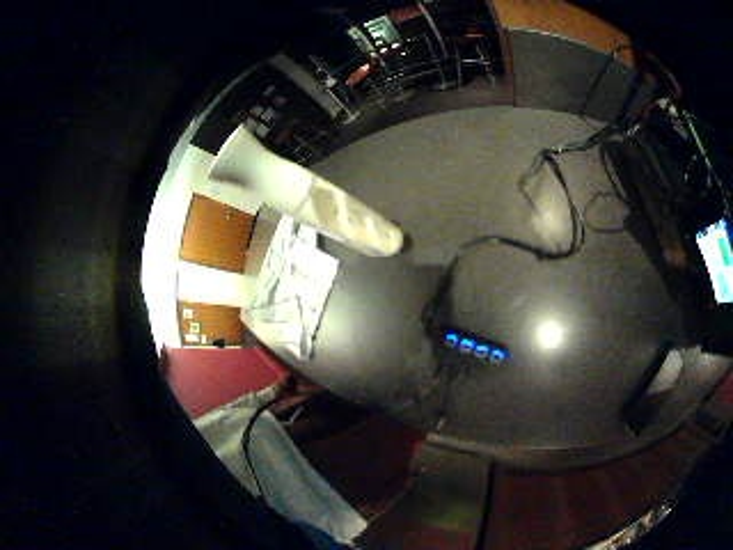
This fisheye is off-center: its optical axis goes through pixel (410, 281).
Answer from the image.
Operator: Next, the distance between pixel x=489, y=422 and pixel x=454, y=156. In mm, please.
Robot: 433mm
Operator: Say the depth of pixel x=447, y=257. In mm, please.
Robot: 247mm
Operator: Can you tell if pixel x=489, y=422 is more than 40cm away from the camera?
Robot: no
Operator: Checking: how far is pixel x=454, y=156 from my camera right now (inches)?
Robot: 10.4in
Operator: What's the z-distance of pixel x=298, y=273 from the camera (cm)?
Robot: 38.3cm
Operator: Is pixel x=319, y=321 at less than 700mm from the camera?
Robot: yes
